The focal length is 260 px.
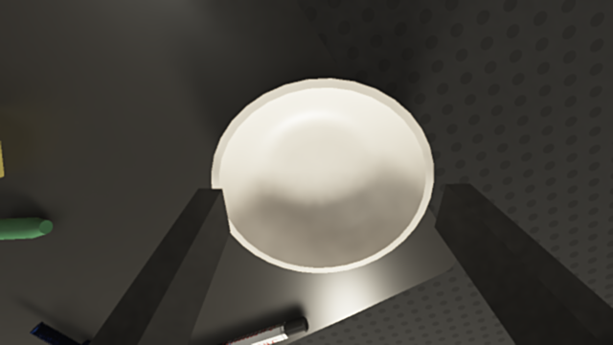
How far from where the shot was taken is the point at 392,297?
0.167 meters

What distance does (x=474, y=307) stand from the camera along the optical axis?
171mm

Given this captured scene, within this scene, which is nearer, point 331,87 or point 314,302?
point 331,87

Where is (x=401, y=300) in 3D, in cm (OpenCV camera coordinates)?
(6.2, 8.3, 16.8)

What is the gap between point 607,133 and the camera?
11.7 centimetres

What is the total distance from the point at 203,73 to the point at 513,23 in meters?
0.122

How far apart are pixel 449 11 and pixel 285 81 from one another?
0.219ft

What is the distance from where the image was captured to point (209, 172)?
12.6 centimetres

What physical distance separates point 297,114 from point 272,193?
0.136 ft

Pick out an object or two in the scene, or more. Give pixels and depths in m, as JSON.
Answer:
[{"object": "bolt", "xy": [54, 335], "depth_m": 0.171}, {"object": "plug", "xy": [24, 227], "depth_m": 0.130}, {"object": "bowl", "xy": [323, 175], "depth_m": 0.122}]

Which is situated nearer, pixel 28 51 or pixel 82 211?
pixel 28 51

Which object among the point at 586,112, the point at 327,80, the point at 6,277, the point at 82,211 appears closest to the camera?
the point at 327,80

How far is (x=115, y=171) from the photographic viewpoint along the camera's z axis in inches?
4.96

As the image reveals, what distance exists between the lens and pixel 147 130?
117 millimetres

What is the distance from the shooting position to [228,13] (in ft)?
0.317

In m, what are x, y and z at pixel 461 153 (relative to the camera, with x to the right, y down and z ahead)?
(0.073, -0.009, 0.122)

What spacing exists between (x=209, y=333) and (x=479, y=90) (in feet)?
0.720

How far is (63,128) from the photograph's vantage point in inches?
4.59
